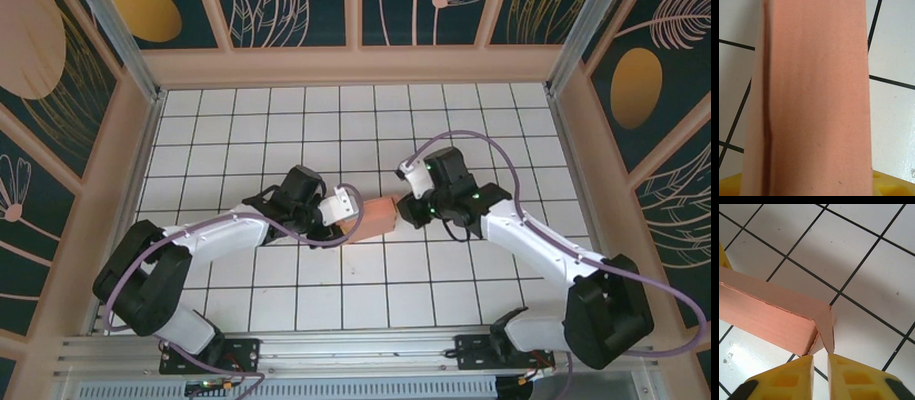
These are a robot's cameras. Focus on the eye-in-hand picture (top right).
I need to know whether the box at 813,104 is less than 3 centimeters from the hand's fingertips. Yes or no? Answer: No
